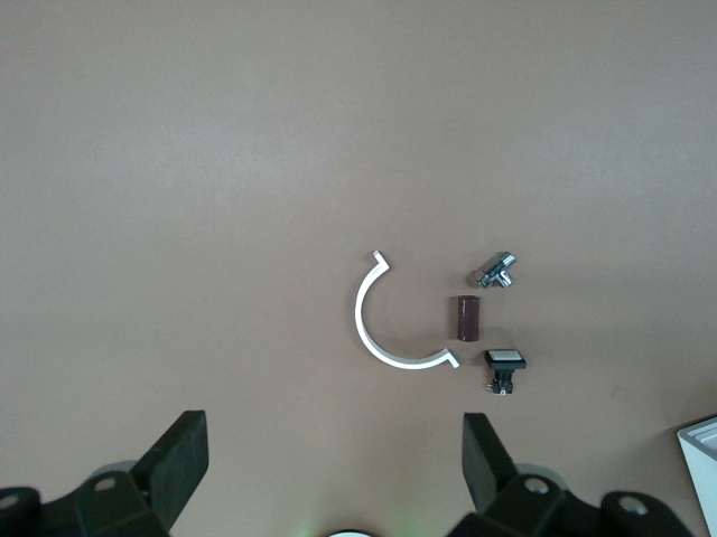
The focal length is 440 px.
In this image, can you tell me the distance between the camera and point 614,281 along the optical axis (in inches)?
24.36

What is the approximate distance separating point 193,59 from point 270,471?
1.991ft

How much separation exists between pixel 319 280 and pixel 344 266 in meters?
0.04

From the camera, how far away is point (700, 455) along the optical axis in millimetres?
594

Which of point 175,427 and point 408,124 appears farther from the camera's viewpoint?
point 408,124

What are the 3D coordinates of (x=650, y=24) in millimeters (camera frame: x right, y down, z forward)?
(378, -328, 565)

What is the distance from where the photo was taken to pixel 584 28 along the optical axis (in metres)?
0.57

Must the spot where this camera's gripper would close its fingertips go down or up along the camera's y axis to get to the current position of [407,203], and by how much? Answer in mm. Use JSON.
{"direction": "up", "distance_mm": 160}

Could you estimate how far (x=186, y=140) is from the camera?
23.36 inches

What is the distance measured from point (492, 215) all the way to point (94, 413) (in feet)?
2.17

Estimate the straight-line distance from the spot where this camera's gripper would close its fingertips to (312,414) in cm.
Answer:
51.6

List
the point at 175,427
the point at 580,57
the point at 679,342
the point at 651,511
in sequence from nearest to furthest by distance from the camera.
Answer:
the point at 651,511
the point at 175,427
the point at 580,57
the point at 679,342

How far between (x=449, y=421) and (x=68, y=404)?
57.9 cm

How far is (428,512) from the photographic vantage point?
26.62 inches

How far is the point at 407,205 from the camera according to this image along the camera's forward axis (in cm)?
60.5

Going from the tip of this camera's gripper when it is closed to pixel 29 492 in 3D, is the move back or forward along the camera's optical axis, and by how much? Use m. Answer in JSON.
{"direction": "back", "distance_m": 0.062}

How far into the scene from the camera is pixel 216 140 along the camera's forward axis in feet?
1.95

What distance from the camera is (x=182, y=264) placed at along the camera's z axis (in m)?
0.62

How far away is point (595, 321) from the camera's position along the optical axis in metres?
0.63

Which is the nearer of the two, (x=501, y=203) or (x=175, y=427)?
(x=175, y=427)

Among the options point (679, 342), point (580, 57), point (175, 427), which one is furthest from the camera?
point (679, 342)

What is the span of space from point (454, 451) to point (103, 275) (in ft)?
1.91

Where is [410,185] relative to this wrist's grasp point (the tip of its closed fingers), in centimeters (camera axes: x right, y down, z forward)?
(7.7, -18.4, 43.6)

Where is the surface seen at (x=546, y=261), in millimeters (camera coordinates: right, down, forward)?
(261, -17, 615)

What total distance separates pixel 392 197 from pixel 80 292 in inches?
18.62

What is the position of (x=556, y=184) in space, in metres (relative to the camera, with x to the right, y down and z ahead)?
(0.269, -0.124, 0.598)

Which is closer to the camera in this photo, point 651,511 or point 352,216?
point 651,511
